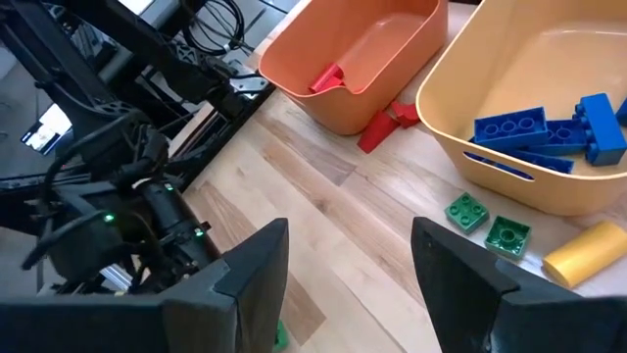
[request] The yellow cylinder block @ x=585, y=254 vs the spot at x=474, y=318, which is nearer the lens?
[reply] spot at x=474, y=318
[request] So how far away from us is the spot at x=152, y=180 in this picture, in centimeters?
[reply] 33.1
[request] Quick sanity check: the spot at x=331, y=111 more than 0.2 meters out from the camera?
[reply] Yep.
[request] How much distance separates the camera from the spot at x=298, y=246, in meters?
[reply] 0.449
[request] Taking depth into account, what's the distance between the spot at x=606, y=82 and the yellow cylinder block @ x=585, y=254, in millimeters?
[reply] 205
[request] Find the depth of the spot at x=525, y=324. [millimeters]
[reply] 55
